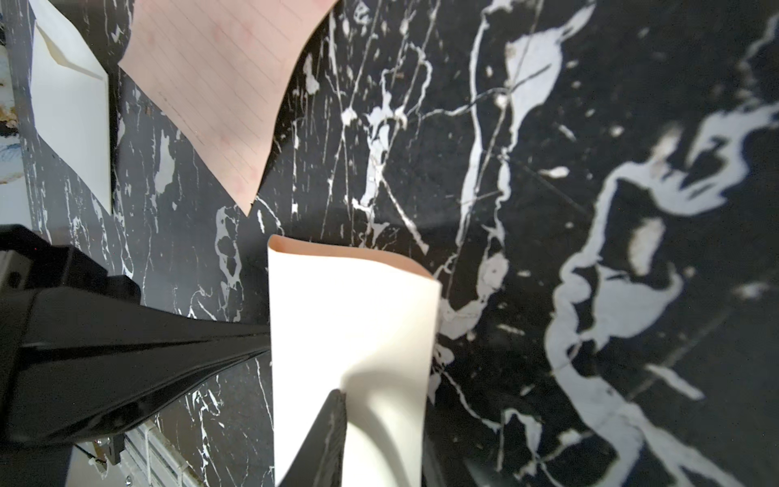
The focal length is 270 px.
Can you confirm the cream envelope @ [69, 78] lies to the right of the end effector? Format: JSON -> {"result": false}
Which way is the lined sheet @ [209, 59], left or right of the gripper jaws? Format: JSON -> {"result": "left"}
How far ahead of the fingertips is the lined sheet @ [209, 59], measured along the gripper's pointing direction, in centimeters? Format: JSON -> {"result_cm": 10.6}
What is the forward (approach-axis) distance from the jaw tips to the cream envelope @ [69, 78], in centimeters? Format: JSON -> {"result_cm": 21.6}
